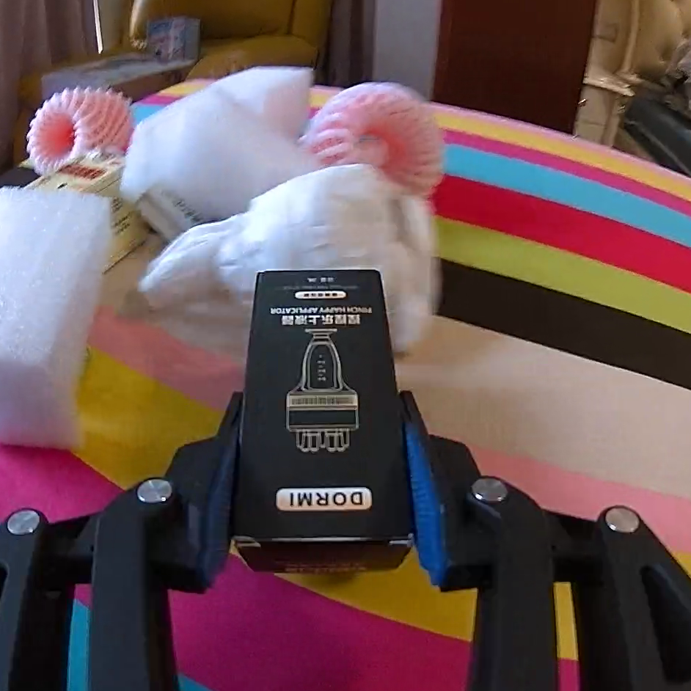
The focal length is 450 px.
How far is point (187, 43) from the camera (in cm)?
126.7
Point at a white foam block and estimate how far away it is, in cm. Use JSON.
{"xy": [4, 323], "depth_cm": 10.9}
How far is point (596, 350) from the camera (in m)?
0.183
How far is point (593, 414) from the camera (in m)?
0.156
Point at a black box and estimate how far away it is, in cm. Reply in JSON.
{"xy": [323, 489], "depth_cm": 8.9}
